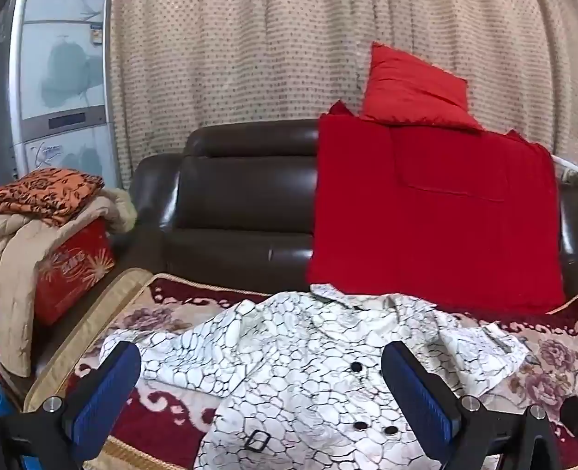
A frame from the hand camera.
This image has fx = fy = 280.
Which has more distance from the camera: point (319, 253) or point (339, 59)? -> point (339, 59)
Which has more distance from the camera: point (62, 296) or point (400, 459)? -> point (62, 296)
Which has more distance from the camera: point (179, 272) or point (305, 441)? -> point (179, 272)
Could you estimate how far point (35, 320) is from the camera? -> 17.5 inches
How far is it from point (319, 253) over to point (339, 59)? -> 28.1 inches
